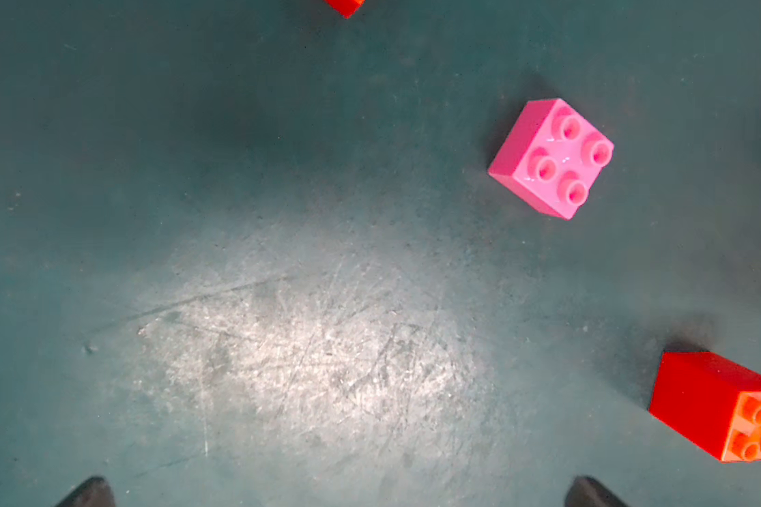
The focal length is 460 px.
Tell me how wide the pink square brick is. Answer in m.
0.04
